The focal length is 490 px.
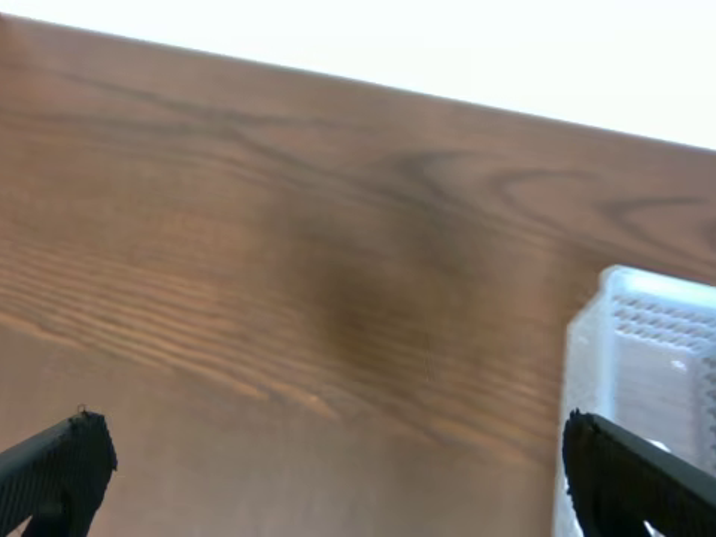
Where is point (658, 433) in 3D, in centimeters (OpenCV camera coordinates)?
(23.1, 12.7, 38.4)

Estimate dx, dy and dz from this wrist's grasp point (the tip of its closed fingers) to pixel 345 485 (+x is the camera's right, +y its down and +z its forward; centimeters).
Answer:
(-0.4, 12.5, 25.9)

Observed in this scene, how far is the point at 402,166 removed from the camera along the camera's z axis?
484 millimetres

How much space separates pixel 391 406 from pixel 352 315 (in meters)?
0.081

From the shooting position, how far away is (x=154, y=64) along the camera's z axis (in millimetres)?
527

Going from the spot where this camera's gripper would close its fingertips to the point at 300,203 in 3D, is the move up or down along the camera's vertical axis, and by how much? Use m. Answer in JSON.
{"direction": "up", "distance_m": 0.095}

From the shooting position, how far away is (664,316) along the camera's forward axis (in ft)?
1.227

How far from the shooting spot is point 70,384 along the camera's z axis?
1.220ft

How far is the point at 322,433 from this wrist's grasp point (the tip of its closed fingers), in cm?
29.0

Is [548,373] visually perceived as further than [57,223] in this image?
No

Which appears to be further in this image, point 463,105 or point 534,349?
point 463,105

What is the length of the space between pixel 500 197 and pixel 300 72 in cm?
25.7

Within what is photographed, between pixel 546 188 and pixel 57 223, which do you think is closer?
pixel 57 223

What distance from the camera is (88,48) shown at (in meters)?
0.533

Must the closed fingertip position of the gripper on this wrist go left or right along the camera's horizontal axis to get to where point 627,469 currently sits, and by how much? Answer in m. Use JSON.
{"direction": "right", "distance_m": 0.049}

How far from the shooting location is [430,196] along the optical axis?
47.1 cm

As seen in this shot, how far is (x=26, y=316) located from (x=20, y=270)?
47mm

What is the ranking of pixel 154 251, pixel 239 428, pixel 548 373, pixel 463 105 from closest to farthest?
pixel 239 428 → pixel 548 373 → pixel 154 251 → pixel 463 105

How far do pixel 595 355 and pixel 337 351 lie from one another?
0.618 feet

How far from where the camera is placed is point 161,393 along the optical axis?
1.227 feet

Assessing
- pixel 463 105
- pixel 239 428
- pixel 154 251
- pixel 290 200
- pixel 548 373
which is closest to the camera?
pixel 239 428

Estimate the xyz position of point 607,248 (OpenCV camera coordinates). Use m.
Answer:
(0.230, -0.019, 0.458)

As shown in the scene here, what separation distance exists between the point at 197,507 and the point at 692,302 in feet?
1.243

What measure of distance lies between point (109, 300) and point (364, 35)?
0.344m

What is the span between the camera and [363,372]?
1.286 ft

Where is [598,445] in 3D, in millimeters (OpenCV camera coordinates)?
(42, 31, 86)

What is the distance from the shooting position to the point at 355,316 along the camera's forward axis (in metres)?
0.412
